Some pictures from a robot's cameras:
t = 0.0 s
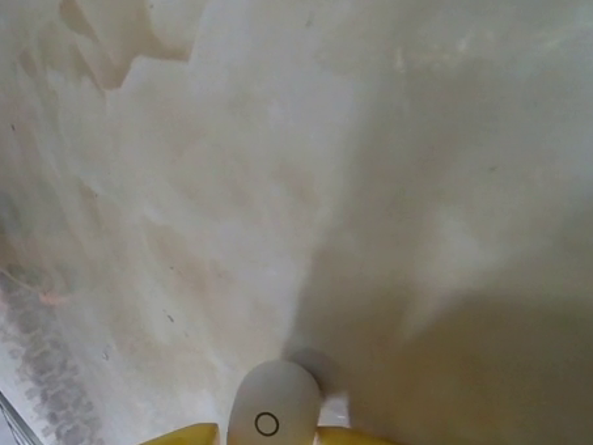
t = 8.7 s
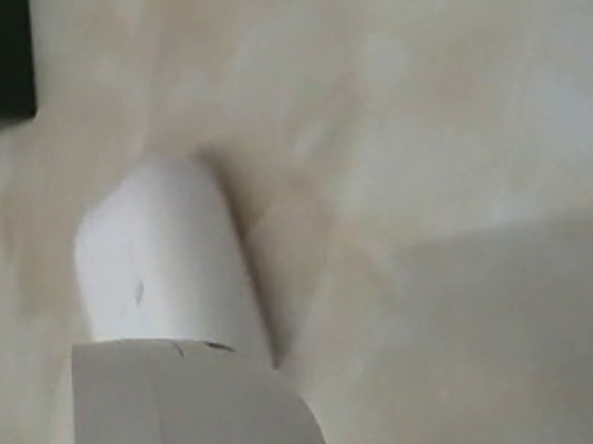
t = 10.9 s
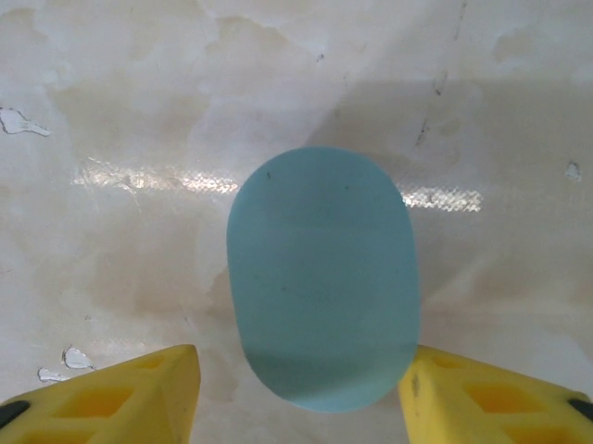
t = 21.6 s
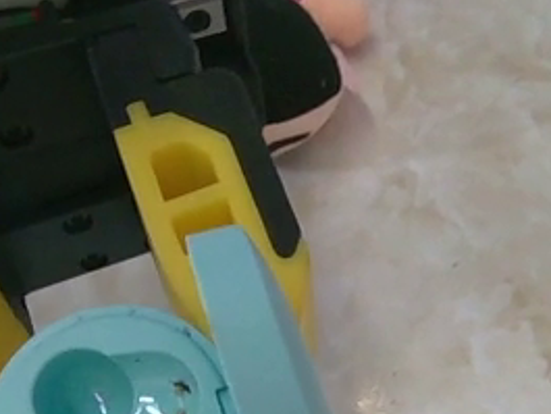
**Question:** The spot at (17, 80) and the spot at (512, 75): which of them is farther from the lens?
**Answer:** The spot at (512, 75).

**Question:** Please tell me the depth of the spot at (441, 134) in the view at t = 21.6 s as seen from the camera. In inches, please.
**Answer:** 17.1 inches.

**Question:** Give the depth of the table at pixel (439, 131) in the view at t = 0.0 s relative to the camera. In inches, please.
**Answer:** 2.2 inches.

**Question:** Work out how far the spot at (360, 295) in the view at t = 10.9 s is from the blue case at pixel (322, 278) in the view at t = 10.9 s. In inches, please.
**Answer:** 0.3 inches.

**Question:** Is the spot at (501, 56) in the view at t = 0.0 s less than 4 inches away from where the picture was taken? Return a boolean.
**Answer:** True

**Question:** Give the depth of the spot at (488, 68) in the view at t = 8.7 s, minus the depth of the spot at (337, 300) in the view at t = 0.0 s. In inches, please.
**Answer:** 2.7 inches.

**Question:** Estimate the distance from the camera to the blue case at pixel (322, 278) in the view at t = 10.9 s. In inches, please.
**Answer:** 2.9 inches.

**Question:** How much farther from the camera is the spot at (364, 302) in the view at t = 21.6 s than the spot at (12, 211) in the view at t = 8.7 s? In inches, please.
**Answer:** 5.0 inches.

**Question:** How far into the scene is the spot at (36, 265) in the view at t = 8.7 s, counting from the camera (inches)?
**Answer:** 9.8 inches.

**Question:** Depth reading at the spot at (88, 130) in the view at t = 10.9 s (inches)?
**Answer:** 4.0 inches.

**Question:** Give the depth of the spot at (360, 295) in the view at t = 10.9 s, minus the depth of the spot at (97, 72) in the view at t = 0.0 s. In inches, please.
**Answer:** -1.3 inches.

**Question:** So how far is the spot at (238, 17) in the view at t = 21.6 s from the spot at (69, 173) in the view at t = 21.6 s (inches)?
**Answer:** 2.0 inches.

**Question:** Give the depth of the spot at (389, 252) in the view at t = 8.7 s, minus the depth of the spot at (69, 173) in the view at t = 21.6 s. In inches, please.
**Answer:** -1.0 inches.

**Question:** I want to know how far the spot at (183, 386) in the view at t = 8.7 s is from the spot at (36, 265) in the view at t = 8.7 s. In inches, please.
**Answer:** 6.9 inches.

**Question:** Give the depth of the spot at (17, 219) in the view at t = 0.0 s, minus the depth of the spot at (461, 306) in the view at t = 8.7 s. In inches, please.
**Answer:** 1.9 inches.

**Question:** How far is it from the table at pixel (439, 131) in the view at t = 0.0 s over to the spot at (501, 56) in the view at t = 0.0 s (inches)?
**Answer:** 0.4 inches.

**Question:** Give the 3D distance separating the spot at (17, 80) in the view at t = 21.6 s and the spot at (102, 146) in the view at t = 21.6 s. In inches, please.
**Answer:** 1.0 inches.

